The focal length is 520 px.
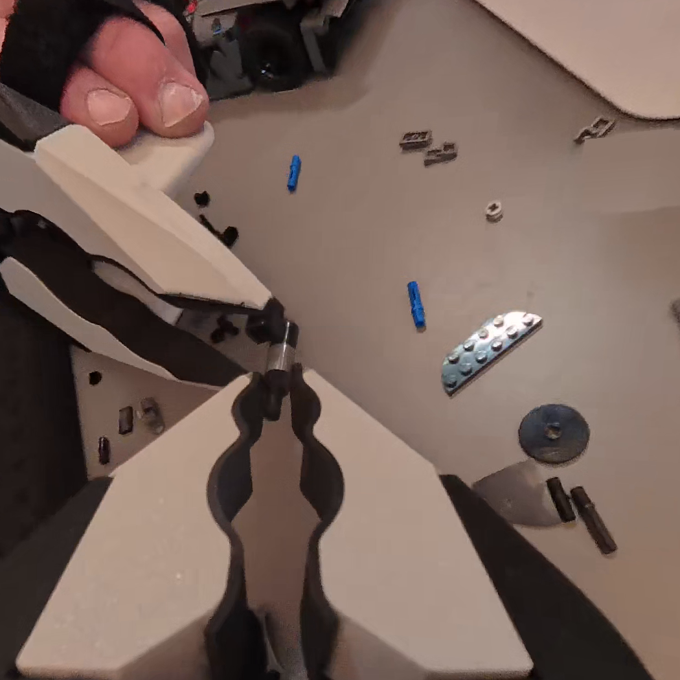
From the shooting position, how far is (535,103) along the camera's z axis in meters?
0.300

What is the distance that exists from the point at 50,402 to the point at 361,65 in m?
0.289

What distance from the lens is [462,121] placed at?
31.4cm

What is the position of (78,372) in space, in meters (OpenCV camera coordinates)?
(-0.175, 0.024, 0.326)

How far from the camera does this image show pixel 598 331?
0.227 metres

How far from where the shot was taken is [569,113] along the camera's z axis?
29.0 centimetres

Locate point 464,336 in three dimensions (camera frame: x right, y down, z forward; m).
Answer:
(0.052, 0.002, 0.247)

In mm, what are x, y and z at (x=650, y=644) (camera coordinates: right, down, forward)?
(98, 100, 167)

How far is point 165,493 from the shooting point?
8.3 centimetres

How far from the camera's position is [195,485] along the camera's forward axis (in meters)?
0.086

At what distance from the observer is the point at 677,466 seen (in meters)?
0.193

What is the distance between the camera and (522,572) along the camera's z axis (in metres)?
0.076

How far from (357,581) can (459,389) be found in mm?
170

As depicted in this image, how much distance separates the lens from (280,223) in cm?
32.7
